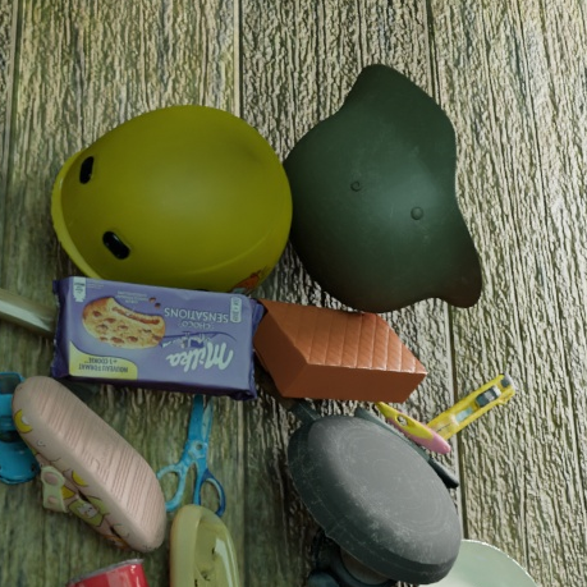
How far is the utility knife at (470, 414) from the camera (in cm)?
127.1
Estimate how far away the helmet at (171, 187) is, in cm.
112.2
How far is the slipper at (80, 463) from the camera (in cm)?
106.1
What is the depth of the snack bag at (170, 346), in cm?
107.9
